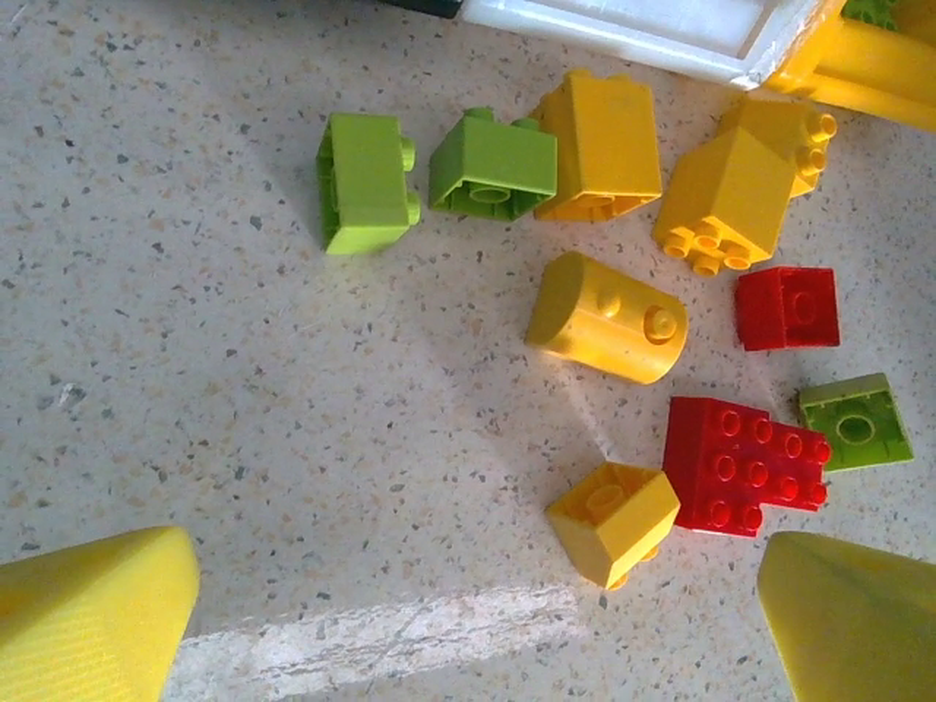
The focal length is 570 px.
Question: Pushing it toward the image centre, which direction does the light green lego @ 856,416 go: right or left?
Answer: Left.

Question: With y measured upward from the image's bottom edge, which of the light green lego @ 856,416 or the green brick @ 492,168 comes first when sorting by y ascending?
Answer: The light green lego.

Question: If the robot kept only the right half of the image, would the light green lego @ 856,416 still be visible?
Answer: Yes.

